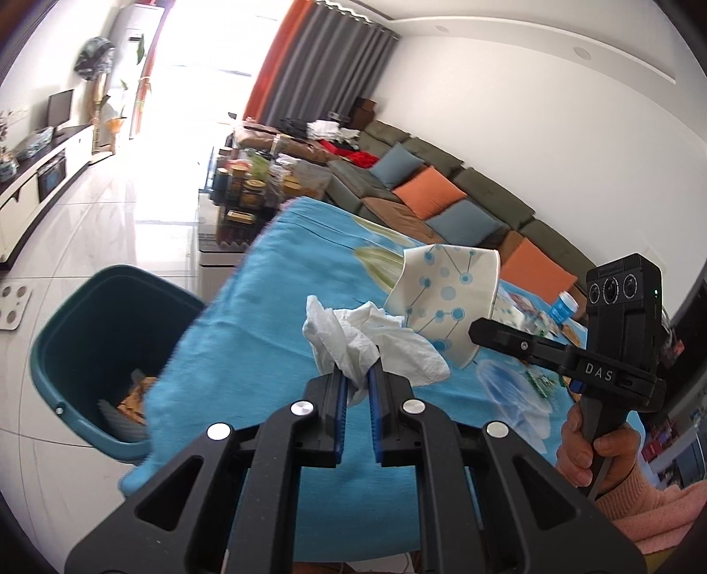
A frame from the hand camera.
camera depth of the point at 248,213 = 37.5in.
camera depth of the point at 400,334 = 5.3in.
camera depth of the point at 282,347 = 7.9in.
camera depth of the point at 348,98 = 124.0in.
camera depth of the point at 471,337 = 6.8in.
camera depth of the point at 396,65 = 109.6in.
